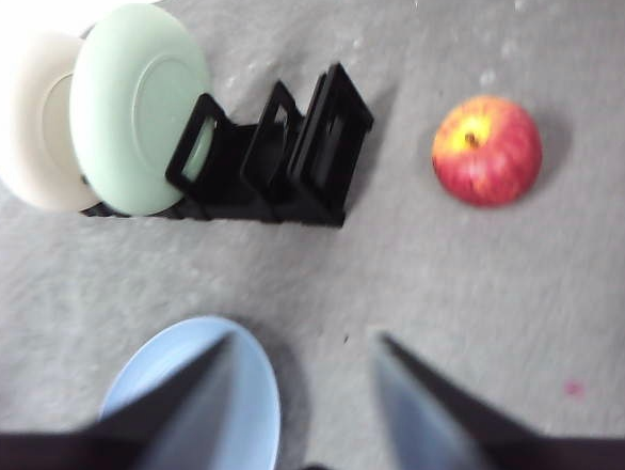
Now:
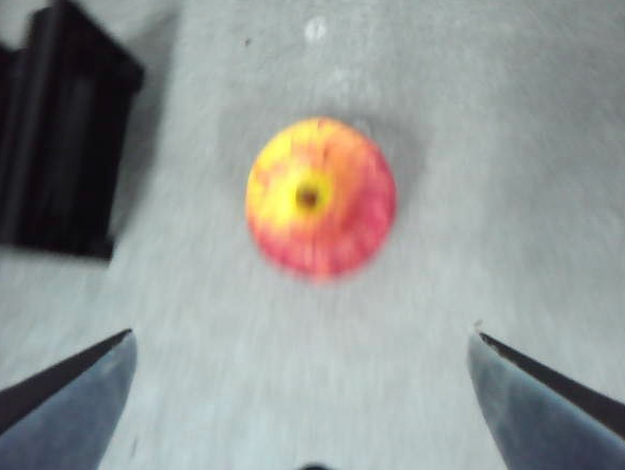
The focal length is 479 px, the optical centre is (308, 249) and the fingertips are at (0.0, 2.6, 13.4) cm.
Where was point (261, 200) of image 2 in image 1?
[442, 143]
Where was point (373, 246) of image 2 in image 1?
[521, 166]
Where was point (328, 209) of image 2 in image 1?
[486, 140]
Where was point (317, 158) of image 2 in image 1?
[478, 113]
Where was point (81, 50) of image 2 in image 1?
[341, 97]
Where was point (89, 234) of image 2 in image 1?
[332, 202]
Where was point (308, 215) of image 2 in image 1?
[473, 147]
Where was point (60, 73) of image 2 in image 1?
[330, 104]
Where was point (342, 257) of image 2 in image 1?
[497, 169]
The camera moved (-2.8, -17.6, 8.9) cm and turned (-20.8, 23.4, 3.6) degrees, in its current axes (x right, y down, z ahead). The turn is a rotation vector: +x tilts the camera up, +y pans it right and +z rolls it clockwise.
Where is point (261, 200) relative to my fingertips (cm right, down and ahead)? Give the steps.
Same point in image 1: (442, 143)
Lens distortion: small
Without the rotation = (442, 143) rotated by (20.8, -23.4, -3.6) degrees = (232, -64)
Disparity in y = -64 - 200 = -264 px
Pixels from centre = -64 - 249 = -313 px
Depth = (focal length * move down - pixels from centre * move ahead) / disparity = (479 * (-17.6) - (-313) * 8.9) / (-264) = (-8430.4 - (-2785.7)) / (-264) = -5644.7 / (-264) = 21.4 cm
Right of the camera = (x - centre x) * depth / focal length = (261 - 308) * 21.4 / 479 = -2.1 cm
Down from the camera = (y - centre y) * depth / focal length = (200 - 249) * 21.4 / 479 = -2.2 cm
Offset = (right, down, depth) - fingertips = (-2.1, -2.2, 21.4) - (0.0, 2.6, 13.4) = (-2.1, -4.8, 8.0) cm
Between the fingers? no
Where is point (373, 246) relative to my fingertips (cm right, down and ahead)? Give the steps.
Same point in image 1: (521, 166)
Lens distortion: small
Without the rotation = (521, 166) rotated by (20.8, -23.4, -3.6) degrees = (313, -27)
Disparity in y = -27 - 246 = -273 px
Pixels from centre = -27 - 249 = -276 px
Depth = (focal length * move down - pixels from centre * move ahead) / disparity = (479 * (-17.6) - (-276) * 8.9) / (-273) = (-8430.4 - (-2456.4)) / (-273) = -5974 / (-273) = 21.9 cm
Right of the camera = (x - centre x) * depth / focal length = (373 - 308) * 21.9 / 479 = 3.0 cm
Down from the camera = (y - centre y) * depth / focal length = (246 - 249) * 21.9 / 479 = -0.1 cm
Offset = (right, down, depth) - fingertips = (3.0, -0.1, 21.9) - (0.0, 2.6, 13.4) = (3.0, -2.7, 8.5) cm
Between the fingers? no
